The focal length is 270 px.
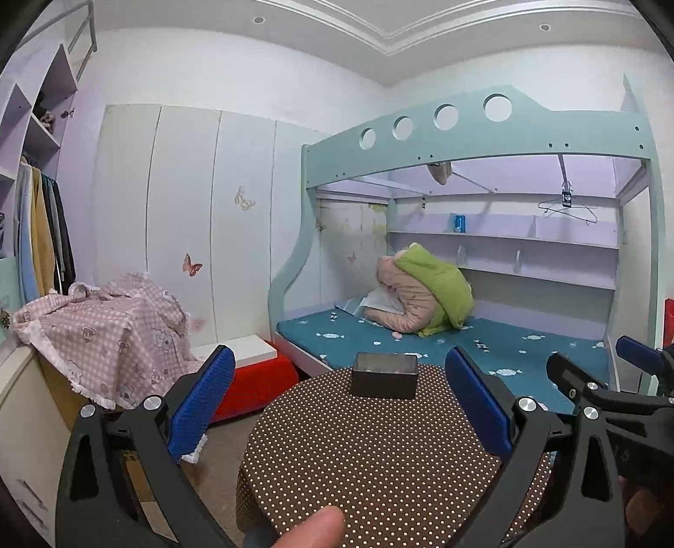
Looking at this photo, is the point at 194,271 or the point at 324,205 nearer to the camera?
the point at 194,271

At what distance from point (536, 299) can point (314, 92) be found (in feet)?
7.33

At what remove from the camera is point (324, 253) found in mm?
1956

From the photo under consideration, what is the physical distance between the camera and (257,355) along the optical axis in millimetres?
1374

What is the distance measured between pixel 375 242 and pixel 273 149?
1.17 meters

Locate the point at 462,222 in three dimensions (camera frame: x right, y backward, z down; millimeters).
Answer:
(926, -1771, -380)

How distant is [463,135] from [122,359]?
4.657ft

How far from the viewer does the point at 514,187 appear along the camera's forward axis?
1440 millimetres

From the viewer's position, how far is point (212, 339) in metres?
1.50

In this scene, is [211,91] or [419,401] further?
[211,91]

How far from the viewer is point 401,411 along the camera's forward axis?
18.87 inches

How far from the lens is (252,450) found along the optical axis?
362 millimetres

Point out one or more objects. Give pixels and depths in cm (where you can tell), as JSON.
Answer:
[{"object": "small open box", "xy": [384, 381], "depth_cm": 52.2}, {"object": "wardrobe doors", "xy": [189, 220], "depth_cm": 133.0}, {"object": "round worktop", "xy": [366, 462], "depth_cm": 34.7}, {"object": "bunk bed", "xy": [469, 349]}]

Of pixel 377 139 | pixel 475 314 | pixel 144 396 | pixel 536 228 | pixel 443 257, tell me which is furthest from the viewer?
pixel 443 257

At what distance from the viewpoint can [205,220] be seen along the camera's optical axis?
4.567 feet

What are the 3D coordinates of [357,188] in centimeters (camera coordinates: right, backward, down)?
(16.3, -202.0, -67.8)

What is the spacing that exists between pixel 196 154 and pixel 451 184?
5.923 ft

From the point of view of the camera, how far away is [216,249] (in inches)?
57.38
